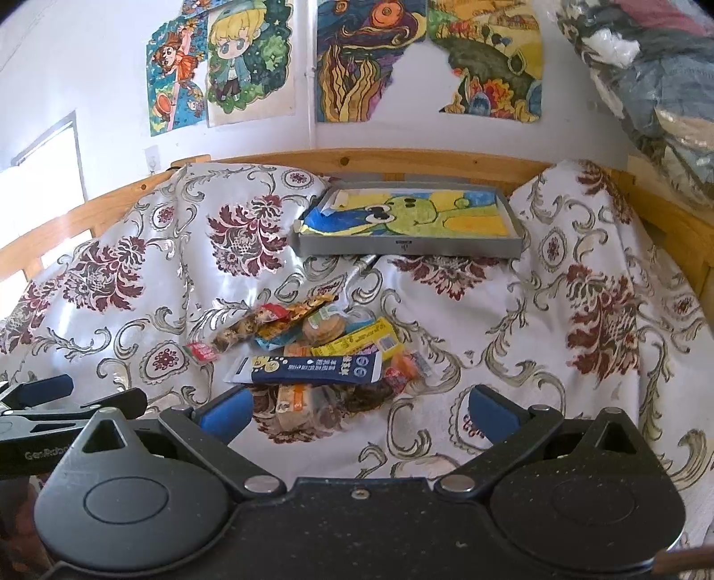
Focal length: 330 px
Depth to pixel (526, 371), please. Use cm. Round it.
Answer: Roughly 33cm from the viewpoint.
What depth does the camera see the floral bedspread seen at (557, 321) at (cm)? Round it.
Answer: It's roughly 37cm from the lens.
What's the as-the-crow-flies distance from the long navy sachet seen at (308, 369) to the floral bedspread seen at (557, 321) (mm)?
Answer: I get 311mm.
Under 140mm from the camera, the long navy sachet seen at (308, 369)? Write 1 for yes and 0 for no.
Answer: 0
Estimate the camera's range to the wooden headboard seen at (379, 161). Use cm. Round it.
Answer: About 67cm.
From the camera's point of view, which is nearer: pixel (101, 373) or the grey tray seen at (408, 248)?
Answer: I'd say pixel (101, 373).
